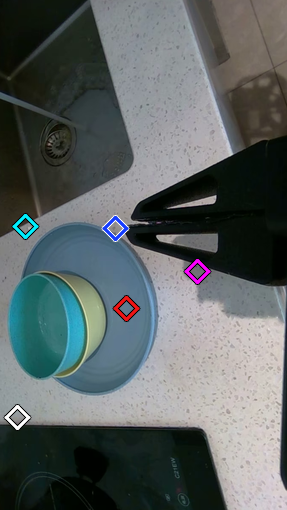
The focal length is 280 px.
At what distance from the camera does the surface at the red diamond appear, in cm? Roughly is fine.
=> 31 centimeters
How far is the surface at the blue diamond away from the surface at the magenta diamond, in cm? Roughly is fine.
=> 11 centimeters
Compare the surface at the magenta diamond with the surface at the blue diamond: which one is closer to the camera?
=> the surface at the magenta diamond
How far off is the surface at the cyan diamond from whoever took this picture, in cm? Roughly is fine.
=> 40 centimeters
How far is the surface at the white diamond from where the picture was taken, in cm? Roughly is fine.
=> 41 centimeters
